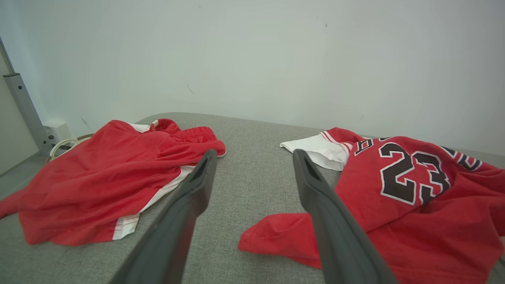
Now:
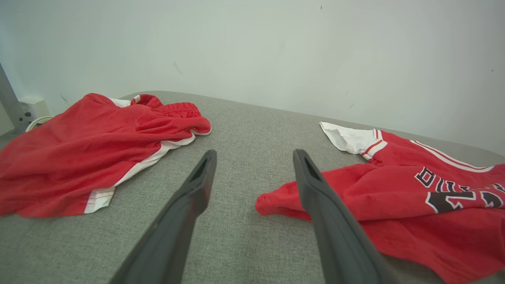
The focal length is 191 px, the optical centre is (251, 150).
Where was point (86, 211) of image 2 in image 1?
[114, 238]
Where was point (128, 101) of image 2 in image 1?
[146, 126]
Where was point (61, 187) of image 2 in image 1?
[91, 215]
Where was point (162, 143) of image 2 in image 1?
[182, 168]
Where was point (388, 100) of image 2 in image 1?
[399, 110]
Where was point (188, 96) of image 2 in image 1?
[202, 116]
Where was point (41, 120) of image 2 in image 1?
[64, 142]
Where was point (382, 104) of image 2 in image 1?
[393, 114]
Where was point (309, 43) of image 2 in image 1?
[316, 59]
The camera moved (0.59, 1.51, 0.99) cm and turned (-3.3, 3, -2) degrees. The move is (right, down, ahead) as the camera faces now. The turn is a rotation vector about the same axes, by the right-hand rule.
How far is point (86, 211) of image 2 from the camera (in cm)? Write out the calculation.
In image 1: (114, 238)
Lens distortion: too large to triangulate
Depth by eye ≈ 17.6 cm
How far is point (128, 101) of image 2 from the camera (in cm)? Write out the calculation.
In image 1: (146, 126)
Lens distortion: small
Corrected for the turn = (146, 126) rotated by (3.3, -3, 2) degrees = (133, 110)
Parallax in y = 110 − 101 = 9 px, too small to triangulate
Depth by eye ≈ 34.5 cm
